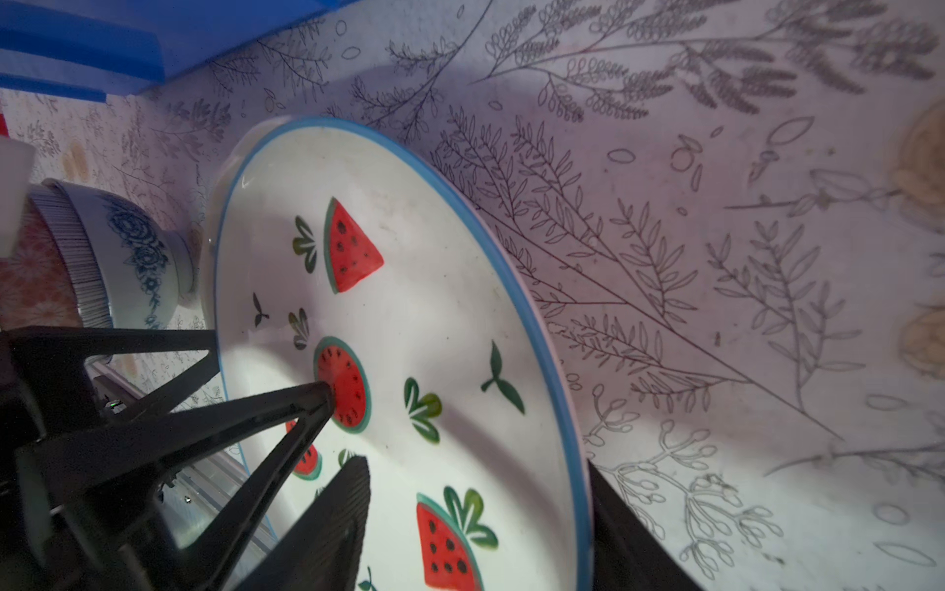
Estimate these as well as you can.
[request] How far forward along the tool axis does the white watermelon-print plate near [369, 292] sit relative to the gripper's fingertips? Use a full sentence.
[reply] Counting only the direction the gripper points, the white watermelon-print plate near [369, 292] is ahead of the jaw tips by 51 millimetres.
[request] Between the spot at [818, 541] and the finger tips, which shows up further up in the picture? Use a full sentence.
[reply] In the picture, the finger tips appear further up.
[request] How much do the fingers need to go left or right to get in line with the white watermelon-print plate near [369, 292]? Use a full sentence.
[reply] Taken left-right from the claw, the white watermelon-print plate near [369, 292] is located 36 millimetres to the left.
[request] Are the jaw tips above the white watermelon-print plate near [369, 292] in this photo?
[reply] No.
